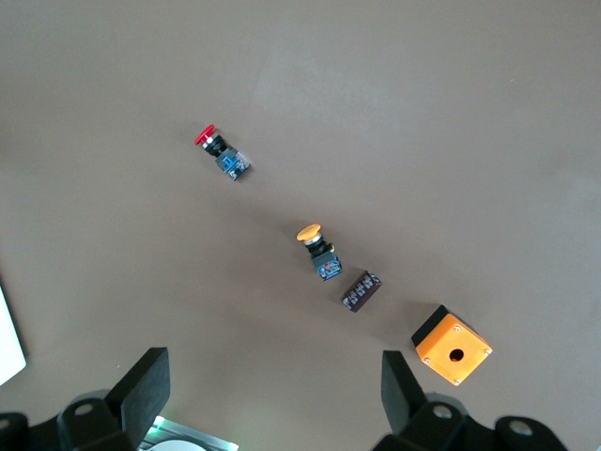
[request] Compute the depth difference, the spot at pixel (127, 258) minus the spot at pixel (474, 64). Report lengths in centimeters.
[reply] 8.0 cm more distance.
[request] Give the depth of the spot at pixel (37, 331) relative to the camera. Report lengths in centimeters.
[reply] 61.0 cm, roughly.
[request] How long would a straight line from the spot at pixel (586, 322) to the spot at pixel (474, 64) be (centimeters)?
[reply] Estimated: 44.1 cm.
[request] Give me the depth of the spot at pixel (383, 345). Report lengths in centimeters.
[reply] Maybe 59.4 cm.
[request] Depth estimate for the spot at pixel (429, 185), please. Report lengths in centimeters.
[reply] Roughly 53.5 cm from the viewpoint.
